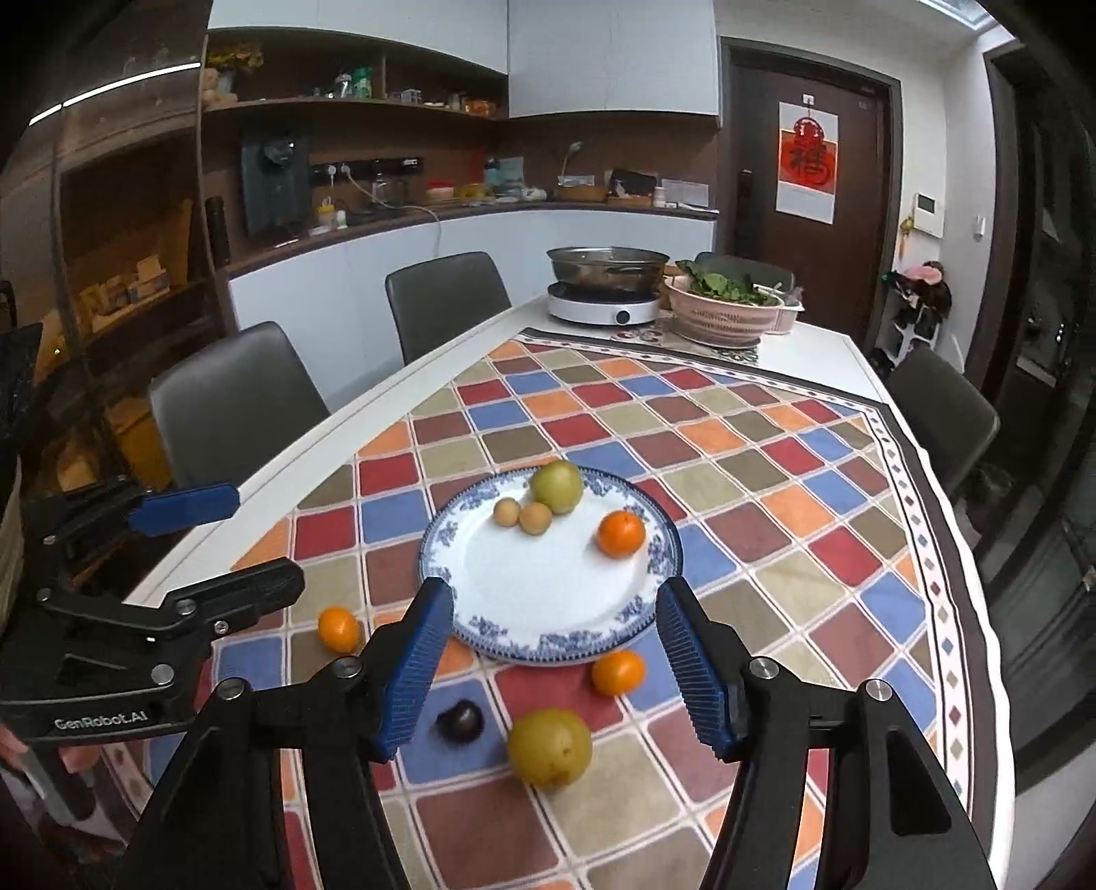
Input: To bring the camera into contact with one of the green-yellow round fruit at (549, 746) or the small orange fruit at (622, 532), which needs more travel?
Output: The small orange fruit
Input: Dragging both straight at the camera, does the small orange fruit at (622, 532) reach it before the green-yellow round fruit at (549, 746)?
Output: No
